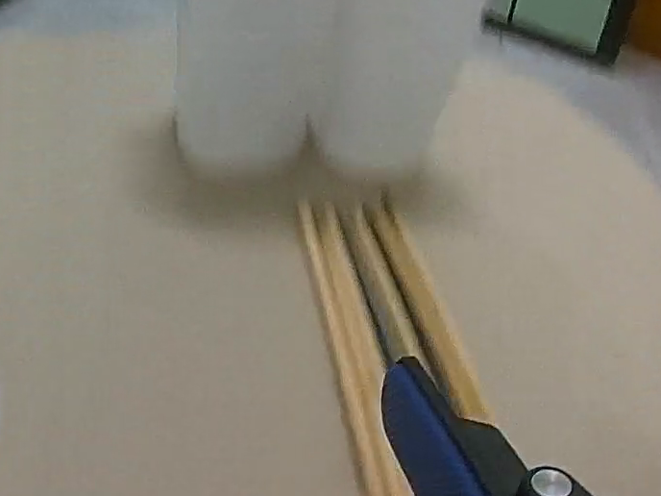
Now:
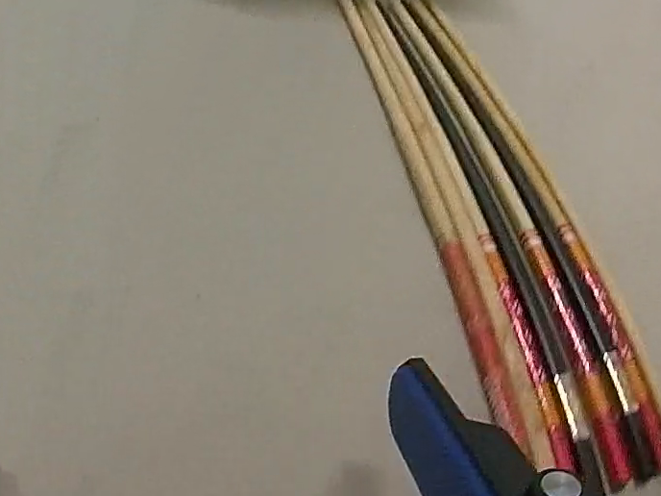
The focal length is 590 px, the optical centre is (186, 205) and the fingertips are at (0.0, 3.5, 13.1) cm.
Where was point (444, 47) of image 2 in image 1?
[403, 279]
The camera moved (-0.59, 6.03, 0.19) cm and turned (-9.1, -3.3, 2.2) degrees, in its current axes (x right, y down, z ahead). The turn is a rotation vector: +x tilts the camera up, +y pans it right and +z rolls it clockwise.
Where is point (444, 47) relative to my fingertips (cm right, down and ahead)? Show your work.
In image 1: (403, 279)
Lens distortion: too large to triangulate
Depth by eye ≈ 24.4 cm
Right of the camera ≈ 11.8 cm
Down from the camera ≈ -7.2 cm
From the fingertips = (right, down, depth) − fingertips = (11.8, -7.2, 24.4) − (0.0, 3.5, 13.1) = (11.8, -10.7, 11.3) cm
If I closed now, would that point be between the fingertips? no
